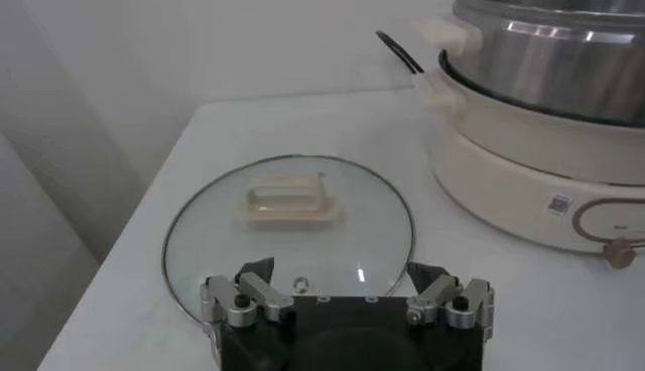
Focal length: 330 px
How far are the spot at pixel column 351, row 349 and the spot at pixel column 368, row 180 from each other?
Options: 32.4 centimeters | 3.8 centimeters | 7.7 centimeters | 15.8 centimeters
32.4 centimeters
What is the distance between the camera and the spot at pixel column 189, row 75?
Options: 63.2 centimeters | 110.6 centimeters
63.2 centimeters
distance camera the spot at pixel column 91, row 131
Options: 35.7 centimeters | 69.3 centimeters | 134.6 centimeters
69.3 centimeters
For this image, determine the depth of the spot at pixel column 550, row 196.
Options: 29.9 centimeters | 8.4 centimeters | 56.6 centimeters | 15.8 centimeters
29.9 centimeters
